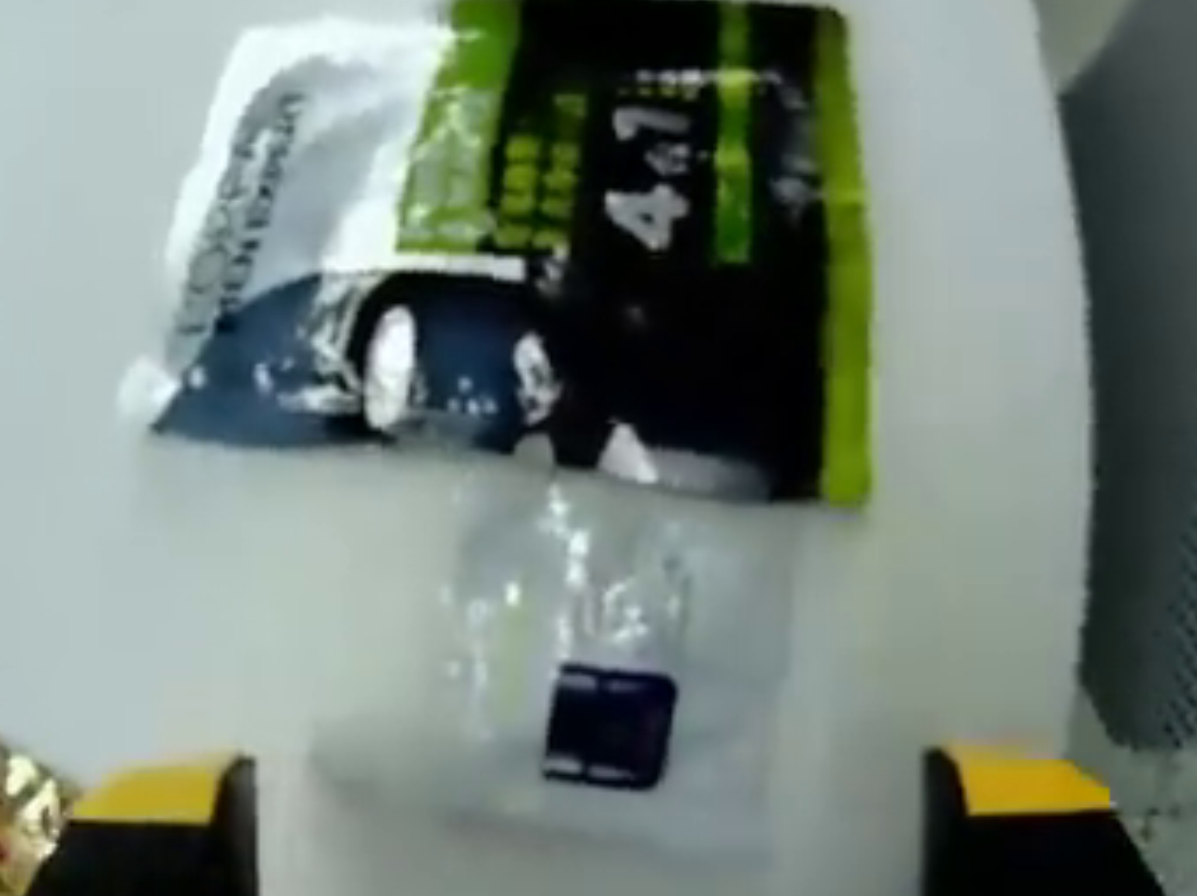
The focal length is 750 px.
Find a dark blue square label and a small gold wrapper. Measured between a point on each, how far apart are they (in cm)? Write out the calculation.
Dark blue square label: at (593, 687), depth ~ 12.8 cm
Small gold wrapper: at (5, 810), depth ~ 13.6 cm
Gap across the image ~ 16.1 cm
Depth gap = 13.6 - 12.8 = 0.8 cm
Straight-line distance = sqrt(gap across the image**2 + depth gap**2) = sqrt(16.1**2 + 0.8**2) = 16.1 cm
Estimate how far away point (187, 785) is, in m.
0.089
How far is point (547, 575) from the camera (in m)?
0.134
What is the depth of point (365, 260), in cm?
14.8
